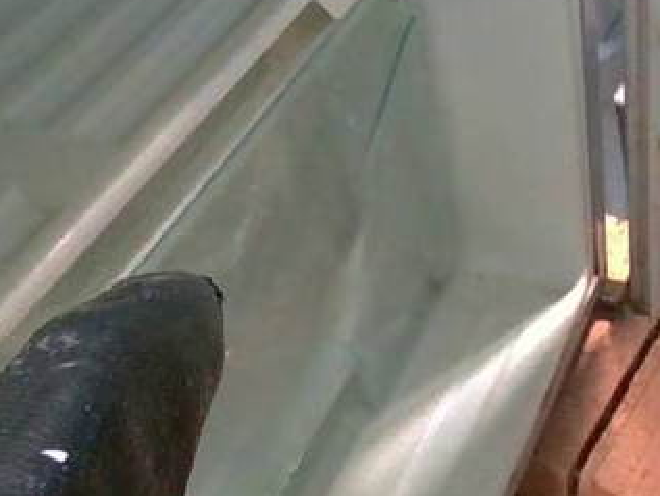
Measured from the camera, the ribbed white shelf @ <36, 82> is 328 mm away.
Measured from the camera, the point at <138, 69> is 323 mm away.
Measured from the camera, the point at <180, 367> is 86 mm away.
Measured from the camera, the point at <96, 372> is 72 mm away.
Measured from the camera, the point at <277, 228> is 361 mm away.
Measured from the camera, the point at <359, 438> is 463 mm away.
